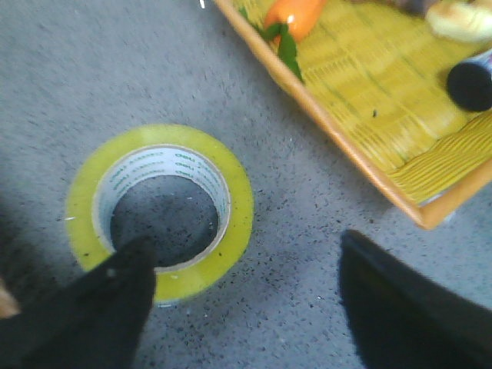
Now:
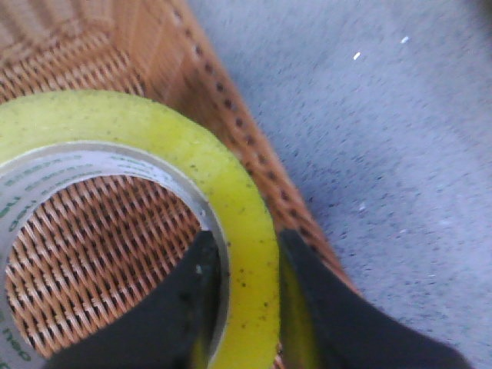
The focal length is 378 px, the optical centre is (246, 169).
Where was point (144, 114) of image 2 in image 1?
moved
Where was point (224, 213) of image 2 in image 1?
moved
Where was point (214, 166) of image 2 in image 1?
moved
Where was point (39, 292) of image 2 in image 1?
out of view
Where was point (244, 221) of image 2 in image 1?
moved
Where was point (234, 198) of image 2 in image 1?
moved
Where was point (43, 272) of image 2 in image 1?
out of view
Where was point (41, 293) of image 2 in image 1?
out of view
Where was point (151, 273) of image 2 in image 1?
out of view
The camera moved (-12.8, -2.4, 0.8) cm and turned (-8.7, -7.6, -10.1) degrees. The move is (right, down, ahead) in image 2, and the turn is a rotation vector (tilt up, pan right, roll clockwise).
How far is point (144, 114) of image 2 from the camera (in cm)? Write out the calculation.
Match in image 1: it moved, so can't triangulate
Depth by eye ≈ 10.3 cm
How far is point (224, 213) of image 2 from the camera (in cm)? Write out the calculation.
Match in image 1: it moved, so can't triangulate
Depth by eye ≈ 10.2 cm
